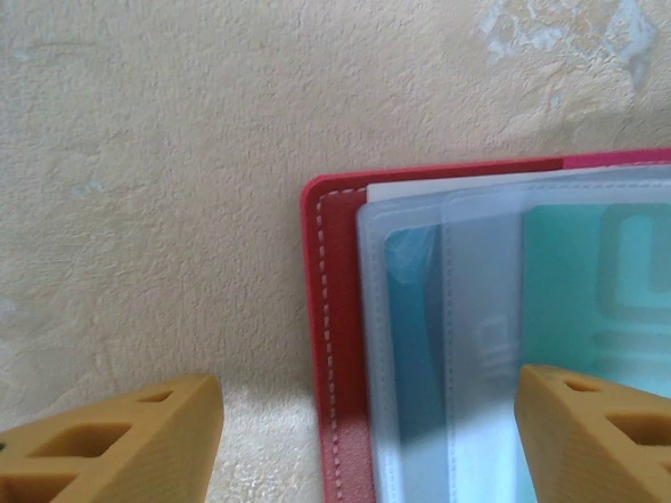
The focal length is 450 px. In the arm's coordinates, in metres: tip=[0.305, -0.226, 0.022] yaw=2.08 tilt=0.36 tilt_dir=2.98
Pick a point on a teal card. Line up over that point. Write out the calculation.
Teal card: at (627, 281)
Where the gripper would land: (363, 388)
Offset right in the image ~ 0.050 m
Offset up in the image ~ 0.024 m
Image right, in the arm's axes = (cos(yaw), sin(yaw)) = (cos(2.08), sin(2.08)) = (-0.487, 0.873)
Image up, in the arm's axes = (-sin(yaw), cos(yaw)) = (-0.873, -0.487)
Move = offset right * image right + offset up * image up = 0.050 * (-0.487, 0.873) + 0.024 * (-0.873, -0.487) = (-0.045, 0.032) m
Target = tip + move = (0.305, -0.226) + (-0.045, 0.032) = (0.260, -0.194) m
Distance to move = sqrt((-0.045)**2 + 0.032**2) = 0.055 m
Lined up before the move (within 0.02 m)? 0.055 >= 0.02, so no
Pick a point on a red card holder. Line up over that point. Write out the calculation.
Red card holder: at (333, 200)
Where the gripper would land: (363, 388)
Offset right in the image ~ -0.006 m
Offset up in the image ~ 0.039 m
Image right, in the arm's axes = (cos(yaw), sin(yaw)) = (cos(2.08), sin(2.08)) = (-0.487, 0.873)
Image up, in the arm's axes = (-sin(yaw), cos(yaw)) = (-0.873, -0.487)
Move = offset right * image right + offset up * image up = -0.006 * (-0.487, 0.873) + 0.039 * (-0.873, -0.487) = (-0.031, -0.024) m
Target = tip + move = (0.305, -0.226) + (-0.031, -0.024) = (0.274, -0.250) m
Distance to move = sqrt((-0.031)**2 + (-0.024)**2) = 0.039 m
Lined up before the move (within 0.02 m)? 0.039 >= 0.02, so no
